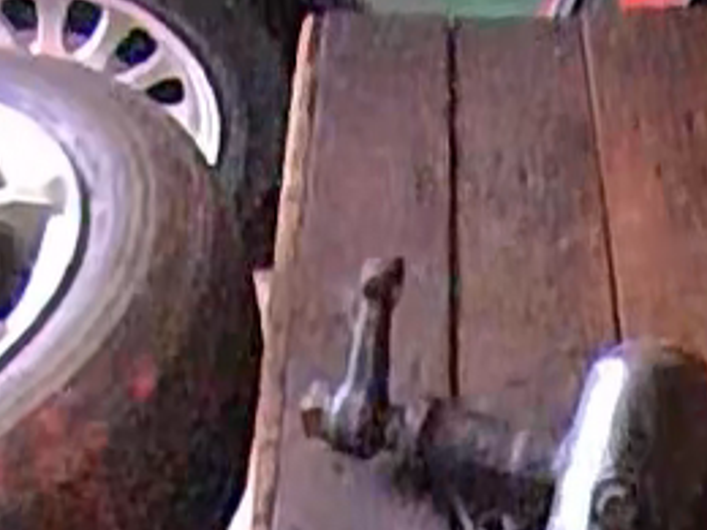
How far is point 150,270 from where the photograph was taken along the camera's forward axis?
1029 millimetres

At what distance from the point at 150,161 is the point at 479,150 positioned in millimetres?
233

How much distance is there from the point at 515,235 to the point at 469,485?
0.288 m

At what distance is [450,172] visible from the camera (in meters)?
1.201

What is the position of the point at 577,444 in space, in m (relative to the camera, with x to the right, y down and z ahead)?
(0.109, 0.087, 0.837)

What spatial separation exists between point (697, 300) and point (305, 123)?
1.016ft

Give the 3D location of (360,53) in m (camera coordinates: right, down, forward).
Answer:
(0.005, -0.154, 1.233)

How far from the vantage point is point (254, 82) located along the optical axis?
2.140 metres

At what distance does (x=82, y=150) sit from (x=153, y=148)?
0.176 feet

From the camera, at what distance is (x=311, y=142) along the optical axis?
47.18 inches

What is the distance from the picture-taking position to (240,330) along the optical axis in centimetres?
105.3

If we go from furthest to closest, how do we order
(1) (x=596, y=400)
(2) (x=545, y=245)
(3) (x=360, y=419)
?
1. (2) (x=545, y=245)
2. (3) (x=360, y=419)
3. (1) (x=596, y=400)

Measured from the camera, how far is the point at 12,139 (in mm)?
1172

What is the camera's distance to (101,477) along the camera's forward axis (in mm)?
974

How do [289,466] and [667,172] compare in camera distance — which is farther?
[667,172]

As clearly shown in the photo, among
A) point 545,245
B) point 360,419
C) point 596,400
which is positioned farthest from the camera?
point 545,245

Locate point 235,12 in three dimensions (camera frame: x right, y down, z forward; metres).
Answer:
(-0.145, -0.311, 2.092)

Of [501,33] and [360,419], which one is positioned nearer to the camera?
[360,419]

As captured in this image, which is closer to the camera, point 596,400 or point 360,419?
point 596,400

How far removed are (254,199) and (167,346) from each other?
0.649 feet

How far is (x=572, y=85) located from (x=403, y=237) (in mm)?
179

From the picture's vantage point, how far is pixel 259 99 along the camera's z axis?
2.143 metres

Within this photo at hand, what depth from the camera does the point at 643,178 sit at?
121.9 centimetres
